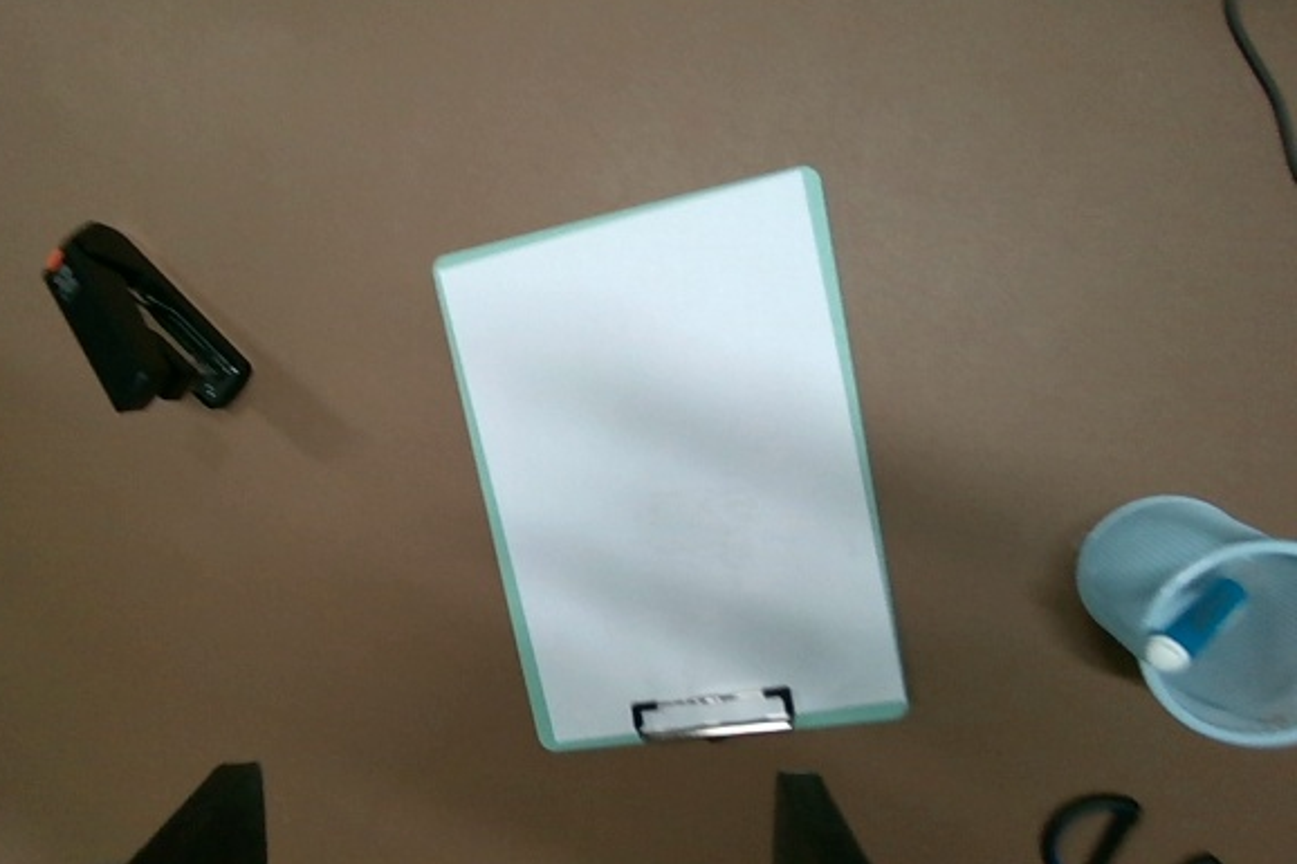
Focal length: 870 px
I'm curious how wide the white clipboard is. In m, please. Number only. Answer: 0.220
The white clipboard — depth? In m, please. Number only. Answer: 0.490
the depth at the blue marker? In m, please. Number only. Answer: 0.350
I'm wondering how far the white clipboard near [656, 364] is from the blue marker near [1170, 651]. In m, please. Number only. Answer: 0.277
